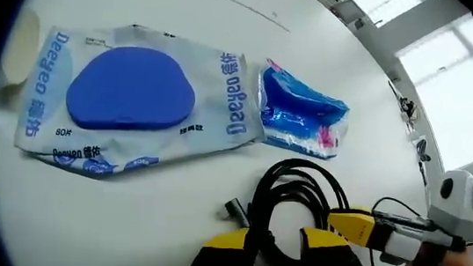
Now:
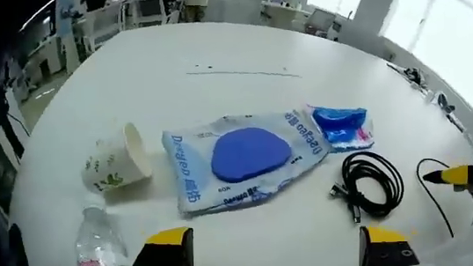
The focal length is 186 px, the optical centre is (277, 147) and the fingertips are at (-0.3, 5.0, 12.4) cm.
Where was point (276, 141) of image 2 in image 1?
[180, 86]
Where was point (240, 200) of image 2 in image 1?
[71, 159]
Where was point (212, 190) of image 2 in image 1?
[51, 128]
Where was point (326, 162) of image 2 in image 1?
[246, 154]
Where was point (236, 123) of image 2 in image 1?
[144, 38]
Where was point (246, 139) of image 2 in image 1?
[139, 66]
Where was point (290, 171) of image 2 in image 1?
[166, 144]
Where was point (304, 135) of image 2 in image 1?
[231, 95]
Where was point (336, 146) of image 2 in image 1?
[274, 136]
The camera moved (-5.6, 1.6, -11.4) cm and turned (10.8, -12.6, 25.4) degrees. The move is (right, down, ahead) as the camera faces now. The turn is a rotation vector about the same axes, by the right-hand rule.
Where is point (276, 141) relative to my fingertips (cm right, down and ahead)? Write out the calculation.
Match in image 1: (180, 86)
Lens distortion: too large to triangulate
Depth by eye ~ 26.2 cm
Right of the camera = (x - centre x) * depth / focal length = (276 - 277) * 26.2 / 186 = -0.1 cm
Down from the camera = (y - centre y) * depth / focal length = (141 - 147) * 26.2 / 186 = -0.8 cm
From the fingertips = (right, down, depth) - fingertips = (-0.1, -0.8, 26.2) - (-0.3, 5.0, 12.4) = (0.2, -5.8, 13.8) cm
Between the fingers? no
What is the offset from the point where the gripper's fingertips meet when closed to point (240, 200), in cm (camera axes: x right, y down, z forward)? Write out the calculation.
Match in image 1: (71, 159)
Lens distortion: too large to triangulate
Depth by eye ~ 19.3 cm
Right of the camera ~ -4.0 cm
Down from the camera ~ 5.7 cm
From the fingertips = (right, down, depth) - fingertips = (-4.0, 5.7, 19.3) - (-0.3, 5.0, 12.4) = (-3.7, 0.7, 6.9) cm
Between the fingers? no
